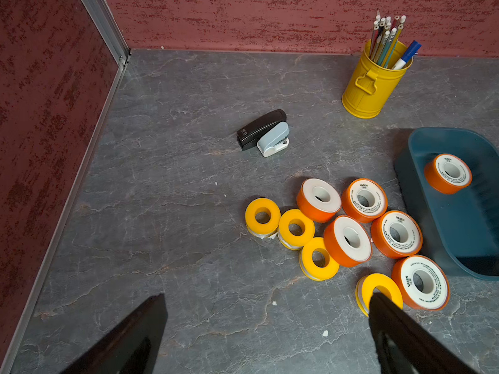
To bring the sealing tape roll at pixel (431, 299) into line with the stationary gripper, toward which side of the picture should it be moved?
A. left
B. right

A. left

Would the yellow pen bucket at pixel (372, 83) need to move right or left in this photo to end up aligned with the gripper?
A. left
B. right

A. left

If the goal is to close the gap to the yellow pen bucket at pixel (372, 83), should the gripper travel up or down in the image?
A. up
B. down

A. up

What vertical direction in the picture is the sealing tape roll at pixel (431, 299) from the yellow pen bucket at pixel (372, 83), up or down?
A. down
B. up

A. down

